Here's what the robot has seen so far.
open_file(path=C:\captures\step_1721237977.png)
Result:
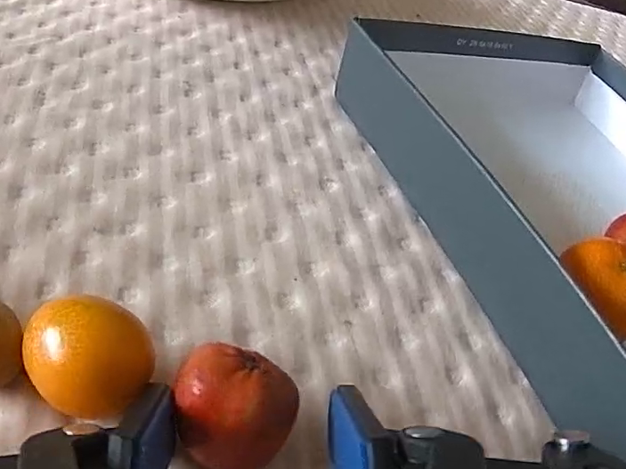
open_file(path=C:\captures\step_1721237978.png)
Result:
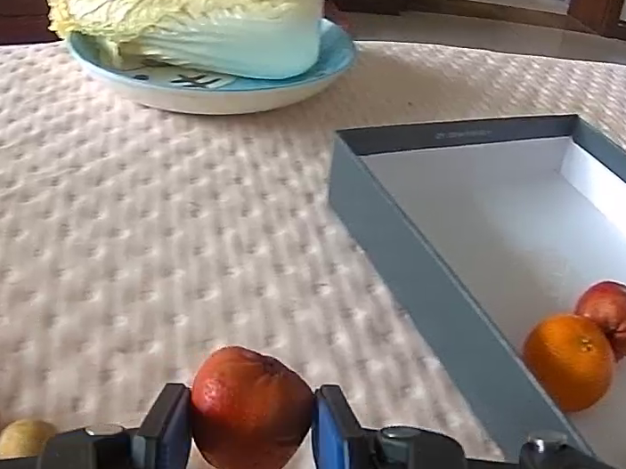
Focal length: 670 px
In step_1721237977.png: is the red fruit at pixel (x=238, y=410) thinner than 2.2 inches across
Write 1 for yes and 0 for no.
1
